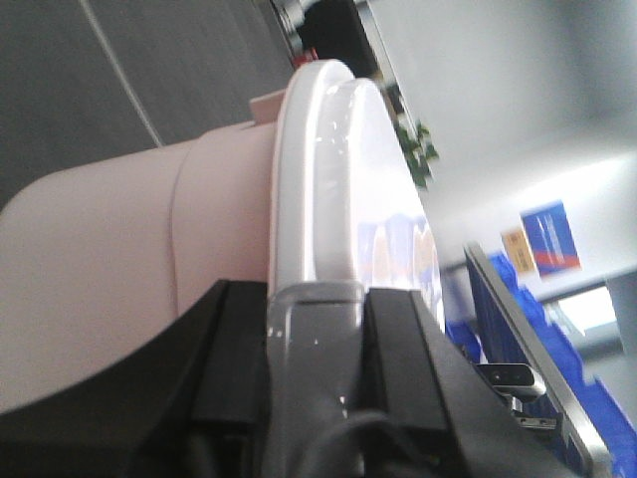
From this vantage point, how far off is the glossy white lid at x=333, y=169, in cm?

Looks like 11.6 centimetres.

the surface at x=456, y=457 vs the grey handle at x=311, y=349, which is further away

The grey handle at x=311, y=349 is the more distant one.

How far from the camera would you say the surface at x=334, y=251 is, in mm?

The depth is 111 millimetres.

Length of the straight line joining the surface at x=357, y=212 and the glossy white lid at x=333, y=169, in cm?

That's roughly 1.2 centimetres.

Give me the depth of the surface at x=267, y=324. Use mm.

99 millimetres or so.

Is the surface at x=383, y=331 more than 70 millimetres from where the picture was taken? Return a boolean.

True

